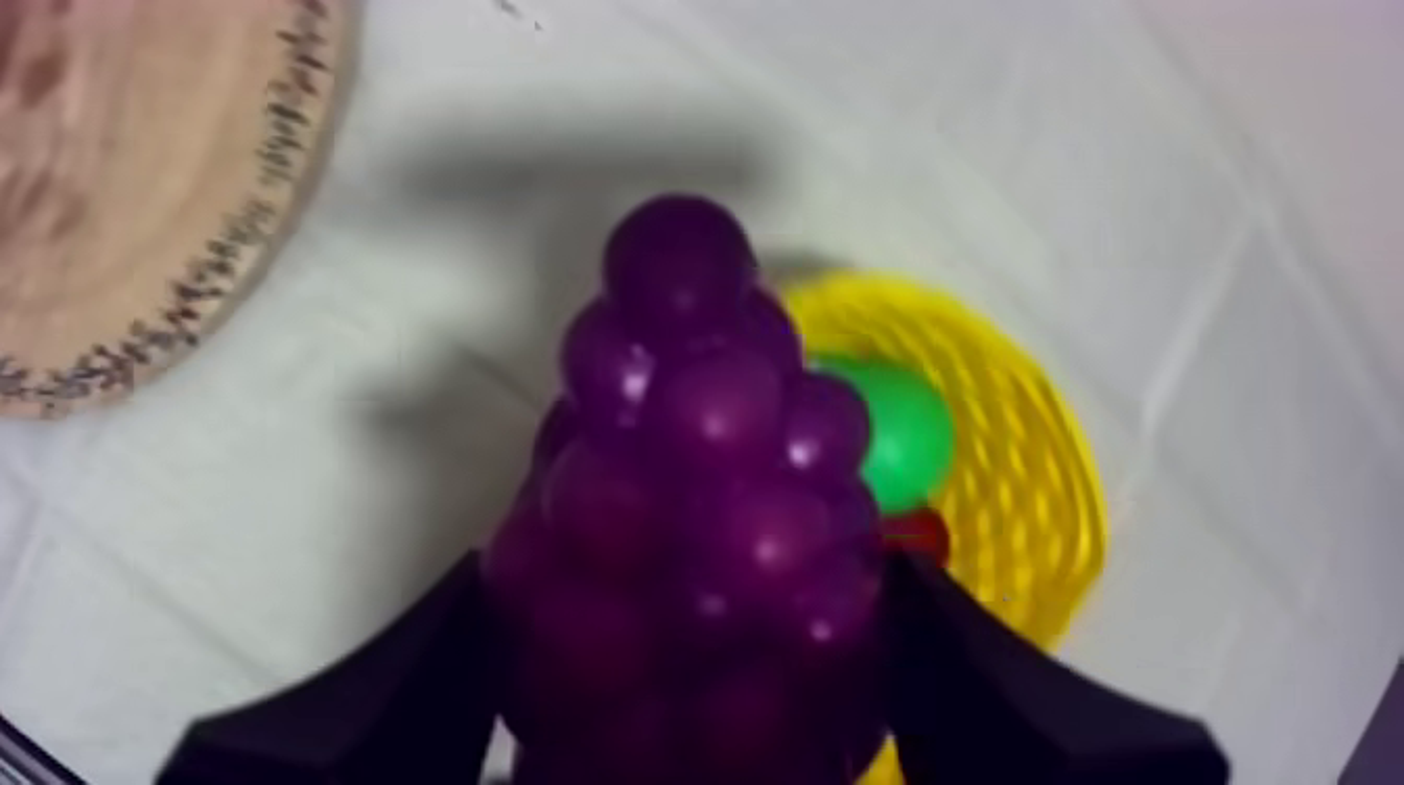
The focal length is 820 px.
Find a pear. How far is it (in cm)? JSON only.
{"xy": [903, 435], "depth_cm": 30.3}
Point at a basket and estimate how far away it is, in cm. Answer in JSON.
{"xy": [1033, 481], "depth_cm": 31.3}
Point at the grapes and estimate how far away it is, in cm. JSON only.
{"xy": [700, 502], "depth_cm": 11.0}
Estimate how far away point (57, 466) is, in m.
0.272
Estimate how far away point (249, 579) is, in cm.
30.0
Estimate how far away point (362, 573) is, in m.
0.312
